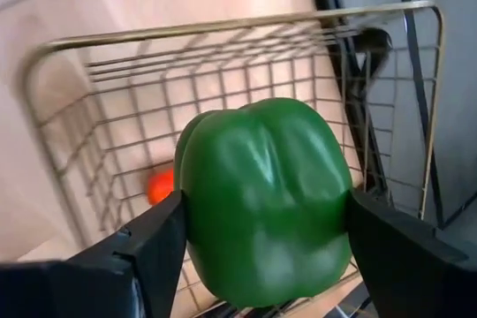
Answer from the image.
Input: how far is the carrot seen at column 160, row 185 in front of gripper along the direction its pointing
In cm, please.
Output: 13.1 cm
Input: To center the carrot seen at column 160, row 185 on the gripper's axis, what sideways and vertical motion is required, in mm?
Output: 77 mm to the left and 54 mm down
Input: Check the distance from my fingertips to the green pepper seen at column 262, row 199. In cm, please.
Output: 1.7 cm
